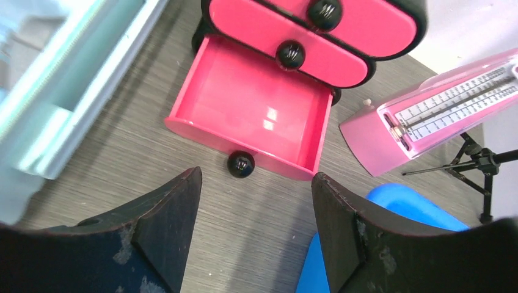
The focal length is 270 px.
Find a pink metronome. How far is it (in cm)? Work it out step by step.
Position in the image: (402, 125)
Endpoints: (425, 81), (453, 137)
Span in pixels = sqrt((453 - 425)^2 + (137 - 81)^2) = 63 px
True span: about 7.2 cm
Depth = focal length * true span / span in pixels = 270 * 7.2 / 63 = 30.9 cm
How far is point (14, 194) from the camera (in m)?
0.177
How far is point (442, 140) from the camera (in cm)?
30.9
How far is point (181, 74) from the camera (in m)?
0.318
